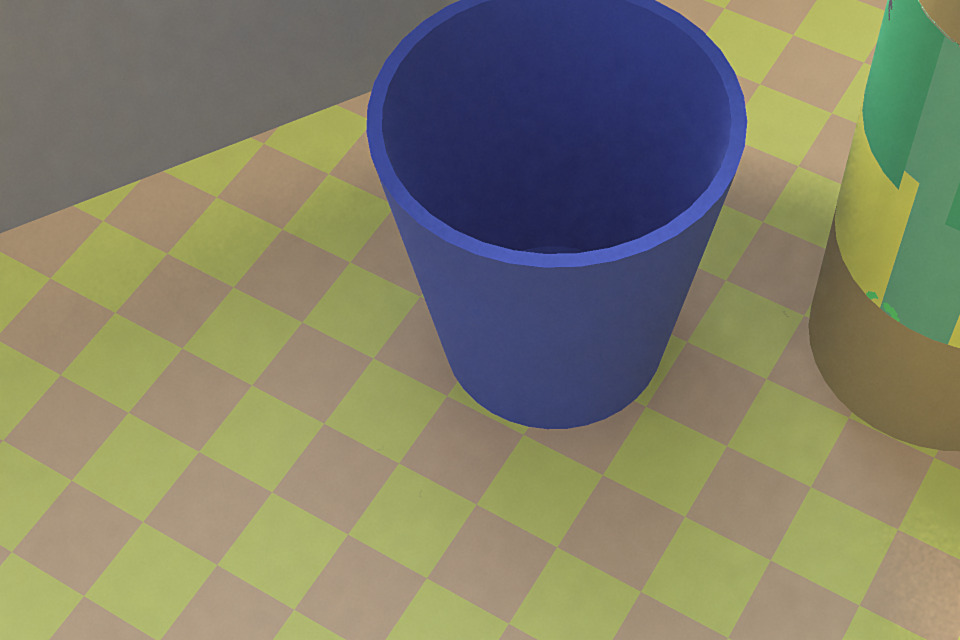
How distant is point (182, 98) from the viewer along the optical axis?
378mm

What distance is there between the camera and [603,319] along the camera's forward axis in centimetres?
30.0

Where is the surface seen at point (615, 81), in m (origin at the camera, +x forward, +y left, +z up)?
(0.330, -0.029, 0.051)

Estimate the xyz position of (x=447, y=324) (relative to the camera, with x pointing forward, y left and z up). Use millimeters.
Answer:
(322, 7, -1)

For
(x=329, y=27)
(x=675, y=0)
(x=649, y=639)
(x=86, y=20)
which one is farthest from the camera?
(x=675, y=0)

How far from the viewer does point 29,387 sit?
35.9 centimetres

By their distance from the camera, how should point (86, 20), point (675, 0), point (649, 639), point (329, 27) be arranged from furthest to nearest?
1. point (675, 0)
2. point (329, 27)
3. point (86, 20)
4. point (649, 639)

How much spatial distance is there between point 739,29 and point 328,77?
0.111 m

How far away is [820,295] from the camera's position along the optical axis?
345 millimetres

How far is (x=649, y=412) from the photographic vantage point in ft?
1.146

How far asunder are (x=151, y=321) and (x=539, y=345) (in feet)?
0.354

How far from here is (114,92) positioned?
1.202 ft

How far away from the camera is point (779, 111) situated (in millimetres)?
398

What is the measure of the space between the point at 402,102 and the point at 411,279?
6.9cm

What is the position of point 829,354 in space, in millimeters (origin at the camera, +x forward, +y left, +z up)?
(345, -78, -8)

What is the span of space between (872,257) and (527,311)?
0.071 meters

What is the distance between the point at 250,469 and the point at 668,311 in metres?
0.100

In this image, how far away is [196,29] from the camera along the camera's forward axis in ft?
1.191

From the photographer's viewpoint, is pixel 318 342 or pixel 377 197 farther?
pixel 377 197

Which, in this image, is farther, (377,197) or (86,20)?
(377,197)

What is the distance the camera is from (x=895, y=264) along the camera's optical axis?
11.89 inches

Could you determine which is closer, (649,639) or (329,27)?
(649,639)
